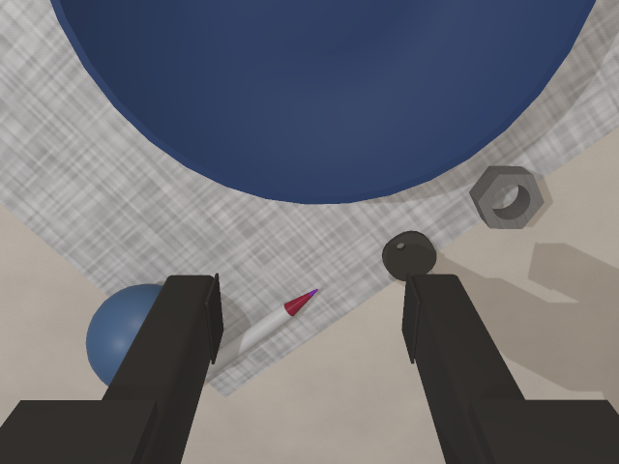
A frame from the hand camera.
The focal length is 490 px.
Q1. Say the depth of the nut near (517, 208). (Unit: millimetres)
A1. It's 225 mm away.

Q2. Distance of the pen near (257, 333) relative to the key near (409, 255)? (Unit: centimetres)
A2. Around 8.6 cm.

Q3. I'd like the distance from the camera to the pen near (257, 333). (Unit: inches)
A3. The pen near (257, 333) sits about 9.9 in away.

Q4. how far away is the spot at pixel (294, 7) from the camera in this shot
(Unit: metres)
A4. I'd say 0.194 m.

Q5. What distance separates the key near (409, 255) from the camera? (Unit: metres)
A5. Around 0.239 m.

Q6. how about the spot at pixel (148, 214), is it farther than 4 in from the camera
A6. Yes.

